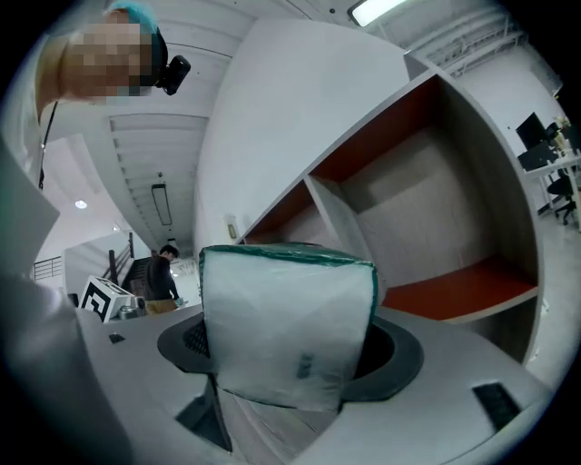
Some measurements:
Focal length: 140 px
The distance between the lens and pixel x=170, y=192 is 191.2 cm.
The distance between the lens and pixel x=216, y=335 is 6.8 cm.
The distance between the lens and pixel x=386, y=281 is 26.0 cm.
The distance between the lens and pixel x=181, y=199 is 222.9 cm.
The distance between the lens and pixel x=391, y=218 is 24.0 cm.
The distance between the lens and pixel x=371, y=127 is 14.6 cm.
